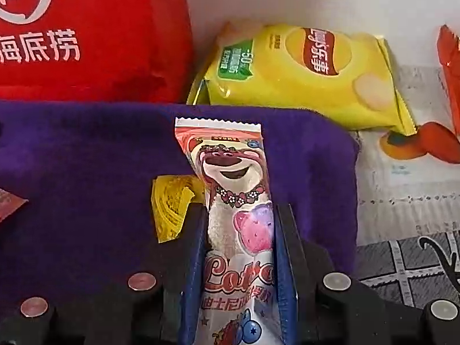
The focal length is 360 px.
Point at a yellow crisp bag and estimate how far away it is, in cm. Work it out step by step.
Pixel: (307, 78)
Opposite edges: (207, 63), (397, 87)
Span in the image = sqrt((397 - 207)**2 + (87 - 63)**2) = 192 px
Actual span ~ 16.4 cm
Distance = focal length * actual span / span in the image = 360 * 16.4 / 192 = 30.7 cm
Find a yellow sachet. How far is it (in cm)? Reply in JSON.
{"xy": [171, 204], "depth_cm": 20.3}
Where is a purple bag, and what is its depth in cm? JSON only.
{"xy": [95, 169], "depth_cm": 25.9}
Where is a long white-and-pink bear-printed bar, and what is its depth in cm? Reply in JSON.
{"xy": [238, 268], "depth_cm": 9.9}
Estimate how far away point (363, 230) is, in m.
0.21
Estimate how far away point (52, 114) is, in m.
0.28
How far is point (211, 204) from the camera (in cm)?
11.5
